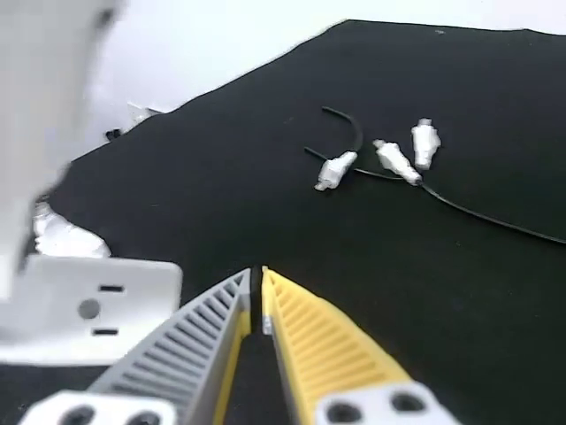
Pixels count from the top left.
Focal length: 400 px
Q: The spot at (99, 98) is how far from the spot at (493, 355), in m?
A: about 1.628 meters
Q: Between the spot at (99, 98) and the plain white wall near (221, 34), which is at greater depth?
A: the spot at (99, 98)
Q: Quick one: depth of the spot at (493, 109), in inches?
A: about 15.7 inches
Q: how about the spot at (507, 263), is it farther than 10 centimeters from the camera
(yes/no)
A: yes
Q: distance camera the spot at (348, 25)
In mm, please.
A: about 667 millimeters
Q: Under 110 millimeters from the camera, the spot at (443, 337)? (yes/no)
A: no
